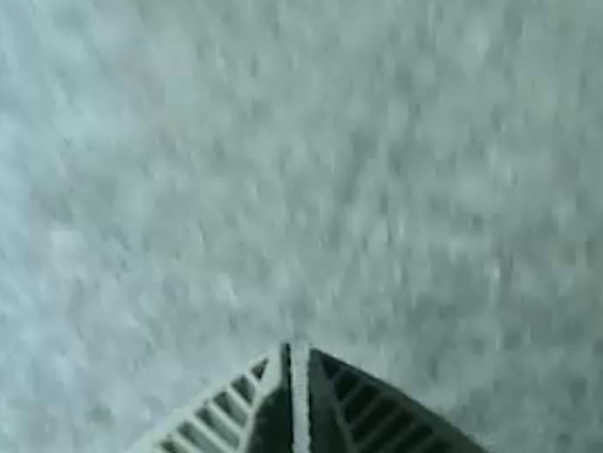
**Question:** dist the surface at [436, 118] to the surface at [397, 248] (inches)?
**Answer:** 1.3 inches

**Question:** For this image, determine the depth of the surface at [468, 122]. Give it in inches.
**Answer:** 7.2 inches

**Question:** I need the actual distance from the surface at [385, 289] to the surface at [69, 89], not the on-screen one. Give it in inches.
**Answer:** 3.6 inches

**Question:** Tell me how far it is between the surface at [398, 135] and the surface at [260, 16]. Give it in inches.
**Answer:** 1.8 inches

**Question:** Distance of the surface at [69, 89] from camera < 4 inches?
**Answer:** no

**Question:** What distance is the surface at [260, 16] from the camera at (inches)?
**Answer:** 7.5 inches

